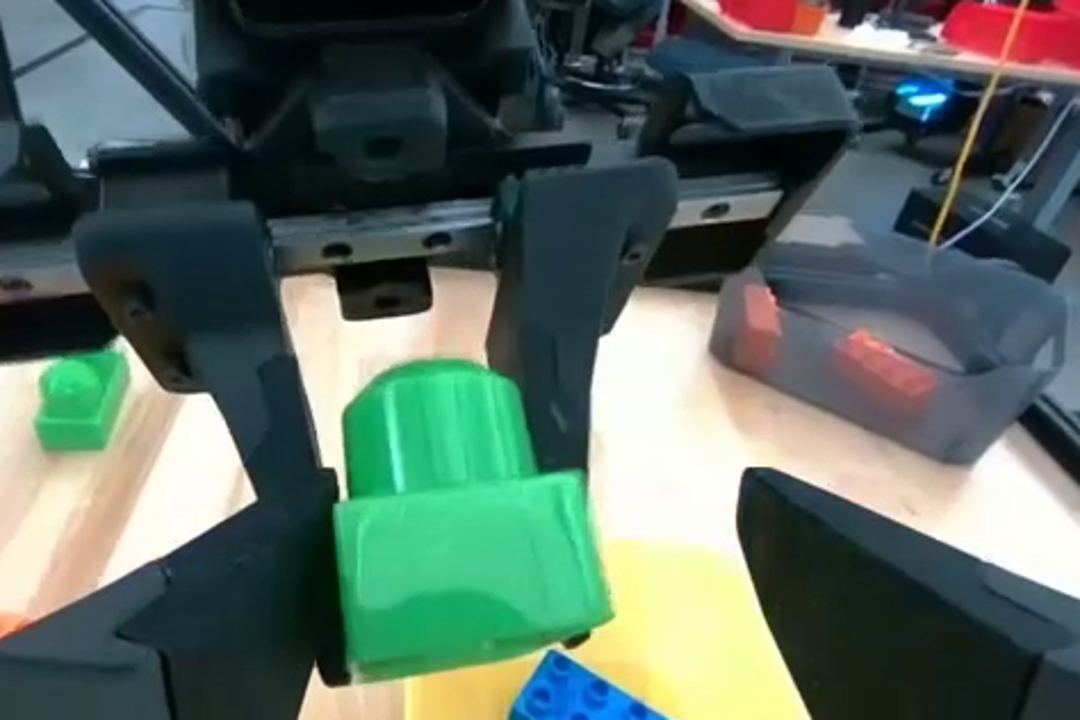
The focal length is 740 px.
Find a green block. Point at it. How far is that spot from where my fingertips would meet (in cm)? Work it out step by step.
Where the fingertips would meet: at (537, 497), depth ≈ 10.9 cm
Green block: at (85, 379), depth ≈ 36.4 cm
Ahead = object depth − fingertip depth = 36.4 − 10.9 = 25.5 cm
Right of the fingertips ≈ -19.9 cm
Down from the fingertips ≈ -1.5 cm
Total distance = √(ahead² + right² + down²) = √(25.5² + (-19.9)² + (-1.5)²) = 32.4 cm
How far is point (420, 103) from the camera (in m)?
0.126
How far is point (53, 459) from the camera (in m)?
0.364
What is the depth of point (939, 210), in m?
2.621
